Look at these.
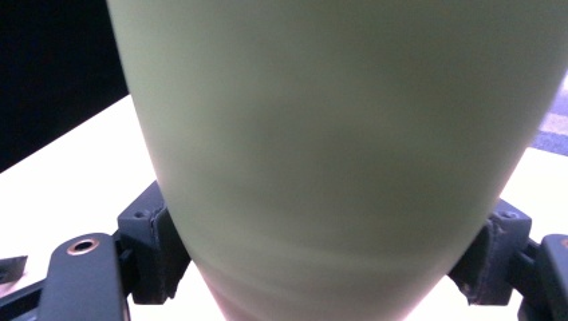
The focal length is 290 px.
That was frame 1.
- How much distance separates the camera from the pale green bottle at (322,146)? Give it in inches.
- approx. 1.6 in
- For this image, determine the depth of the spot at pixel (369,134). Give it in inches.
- approx. 1.6 in
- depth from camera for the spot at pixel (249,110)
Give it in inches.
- approx. 1.6 in
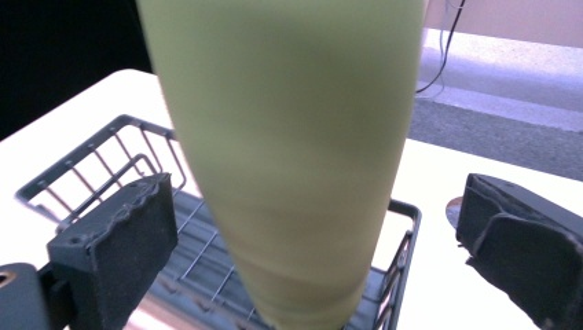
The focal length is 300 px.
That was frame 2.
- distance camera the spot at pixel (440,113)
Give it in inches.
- approx. 55.8 in
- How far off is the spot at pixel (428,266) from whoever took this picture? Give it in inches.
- approx. 9.6 in
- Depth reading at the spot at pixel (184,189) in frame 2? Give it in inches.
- approx. 11.4 in
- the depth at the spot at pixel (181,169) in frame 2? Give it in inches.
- approx. 12.6 in
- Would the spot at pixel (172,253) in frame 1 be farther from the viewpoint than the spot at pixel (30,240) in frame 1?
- no
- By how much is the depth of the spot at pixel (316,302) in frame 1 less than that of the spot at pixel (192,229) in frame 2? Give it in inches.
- 7.2 in
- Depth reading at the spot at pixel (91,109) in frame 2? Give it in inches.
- approx. 17.0 in
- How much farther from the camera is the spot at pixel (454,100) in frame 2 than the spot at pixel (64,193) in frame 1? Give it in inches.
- 42.3 in
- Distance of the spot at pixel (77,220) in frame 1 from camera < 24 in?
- yes
